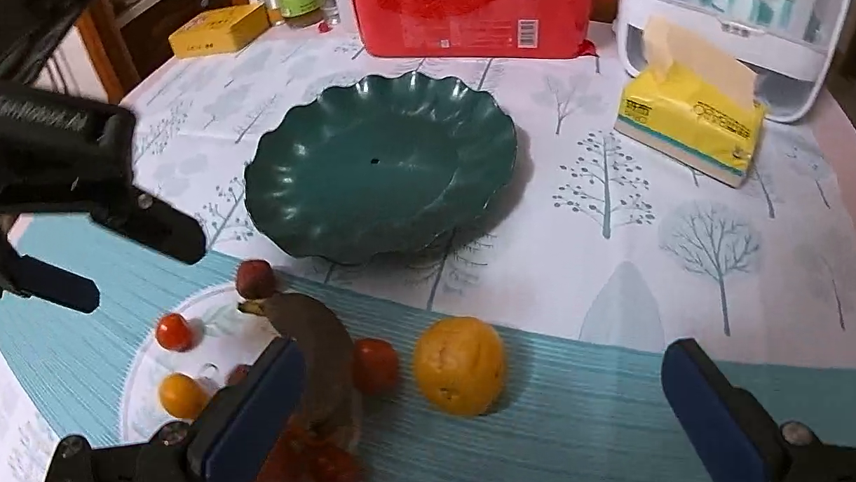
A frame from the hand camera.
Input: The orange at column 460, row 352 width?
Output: 4.9cm.
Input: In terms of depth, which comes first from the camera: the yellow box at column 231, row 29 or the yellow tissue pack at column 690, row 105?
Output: The yellow tissue pack.
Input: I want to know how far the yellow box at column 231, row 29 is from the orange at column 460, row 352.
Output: 64.1cm.
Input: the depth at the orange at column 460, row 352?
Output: 20.8cm.
